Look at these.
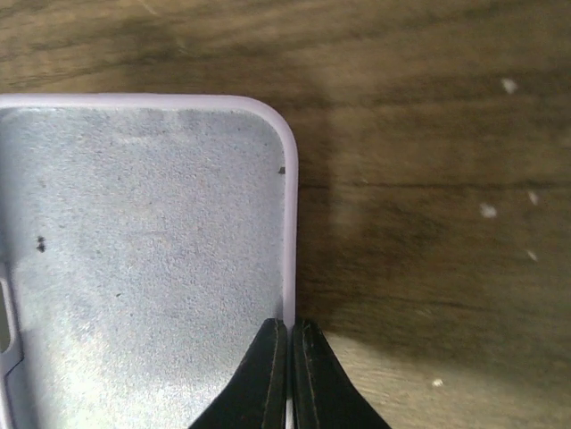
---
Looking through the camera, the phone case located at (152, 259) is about 11.3 centimeters away.
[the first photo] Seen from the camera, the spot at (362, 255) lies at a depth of 9.3 centimeters.
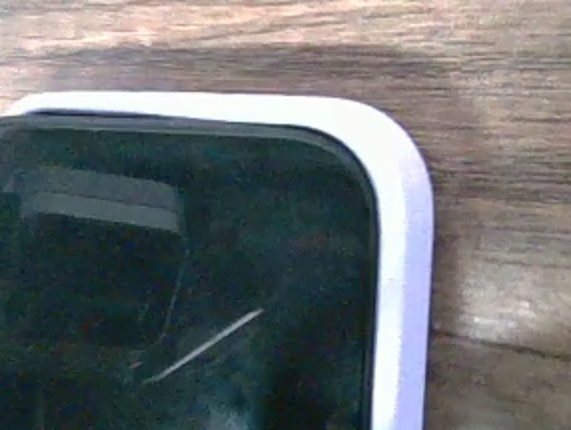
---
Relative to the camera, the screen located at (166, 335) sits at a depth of 11.2 centimeters.
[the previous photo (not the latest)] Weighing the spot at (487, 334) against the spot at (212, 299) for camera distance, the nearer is the spot at (487, 334).
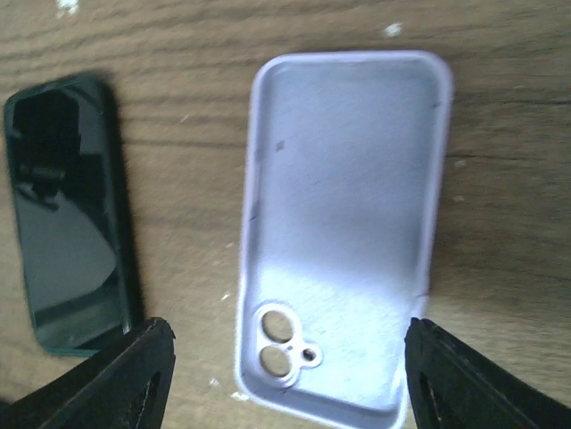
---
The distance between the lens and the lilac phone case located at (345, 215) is 14.8 centimeters.
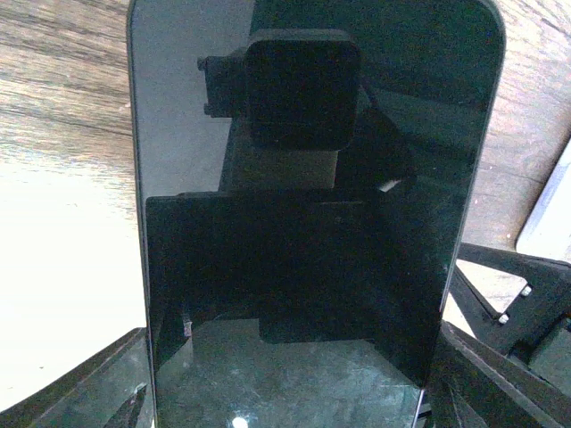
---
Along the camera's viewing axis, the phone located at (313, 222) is 7.4 centimeters out.
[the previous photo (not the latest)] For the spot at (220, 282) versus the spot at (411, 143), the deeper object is the spot at (220, 282).
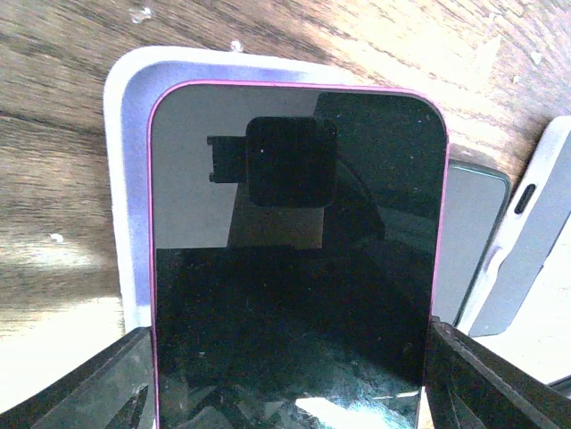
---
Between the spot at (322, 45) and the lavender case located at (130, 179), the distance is 7.4 centimeters.
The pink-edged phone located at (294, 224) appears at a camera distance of 8.1 centimeters.
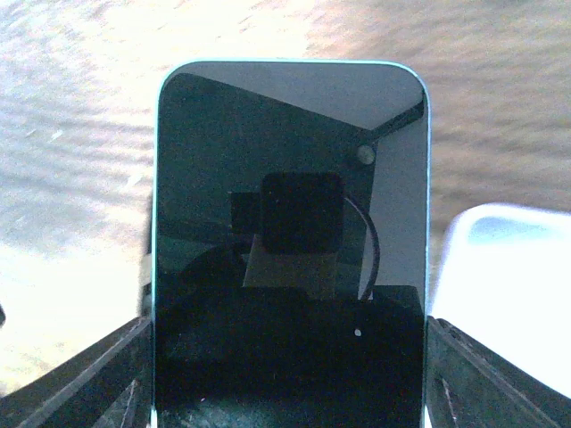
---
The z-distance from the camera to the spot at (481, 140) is 13.9 centimeters.
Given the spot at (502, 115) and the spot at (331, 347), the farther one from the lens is the spot at (502, 115).
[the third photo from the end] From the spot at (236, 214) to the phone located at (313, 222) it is 1.6 centimeters.
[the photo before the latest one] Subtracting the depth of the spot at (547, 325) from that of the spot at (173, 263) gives -26.5 centimeters.
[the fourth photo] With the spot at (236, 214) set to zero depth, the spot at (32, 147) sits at 5.9 centimeters.
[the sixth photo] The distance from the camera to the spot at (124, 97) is 20.1 centimeters.
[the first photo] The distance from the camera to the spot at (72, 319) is 12.8 centimeters.
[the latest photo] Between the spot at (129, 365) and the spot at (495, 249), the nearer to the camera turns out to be the spot at (129, 365).
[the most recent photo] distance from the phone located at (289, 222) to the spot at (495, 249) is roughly 9.7 centimeters
